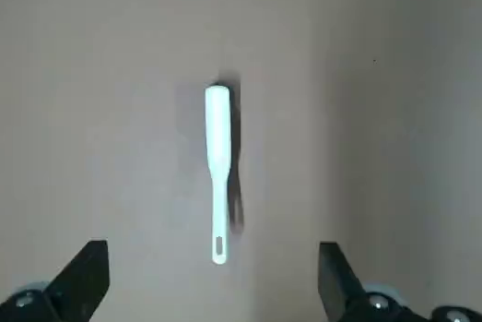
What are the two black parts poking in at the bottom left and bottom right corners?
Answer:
The gripper's fingers
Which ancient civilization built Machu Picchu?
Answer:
The Inca
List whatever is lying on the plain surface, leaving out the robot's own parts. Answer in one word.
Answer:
Utensil
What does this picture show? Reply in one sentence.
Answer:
A slim white utensil-like object with a slot at the end of its handle lies on a plain greyish-beige surface, with two black gripper fingers at the bottom edge.
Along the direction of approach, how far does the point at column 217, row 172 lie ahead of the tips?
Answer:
0.404 meters
